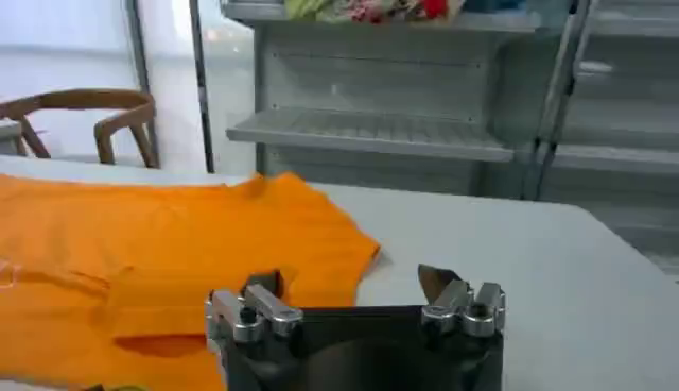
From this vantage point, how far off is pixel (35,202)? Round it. 18 inches
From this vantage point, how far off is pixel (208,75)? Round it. 40 inches
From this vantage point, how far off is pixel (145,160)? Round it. 58 inches
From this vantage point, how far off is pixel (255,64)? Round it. 54 inches
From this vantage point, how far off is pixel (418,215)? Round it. 19 inches
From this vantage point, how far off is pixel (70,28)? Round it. 67 inches
